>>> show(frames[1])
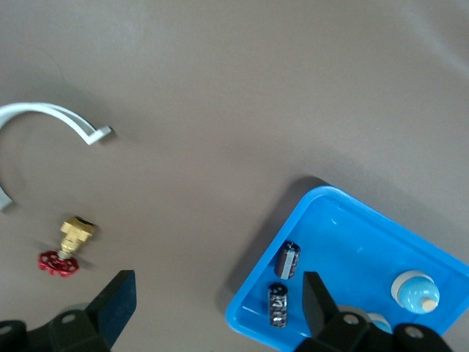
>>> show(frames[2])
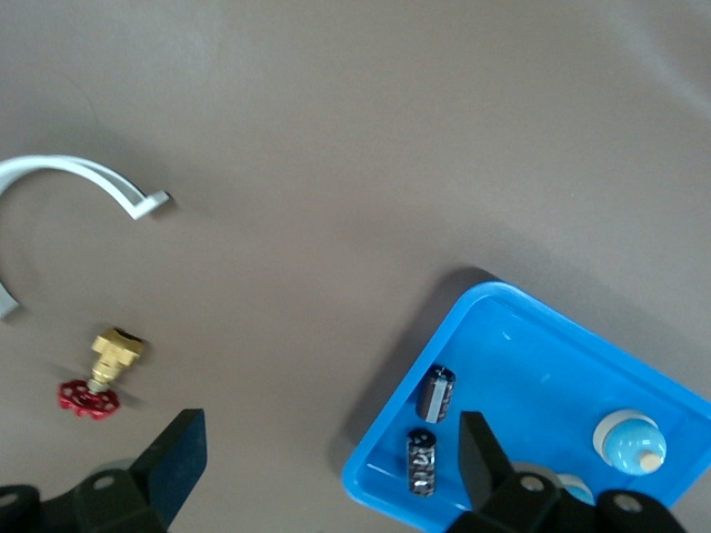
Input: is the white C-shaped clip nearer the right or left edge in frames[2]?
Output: left
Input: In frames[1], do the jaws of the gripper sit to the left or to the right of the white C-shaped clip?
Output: right
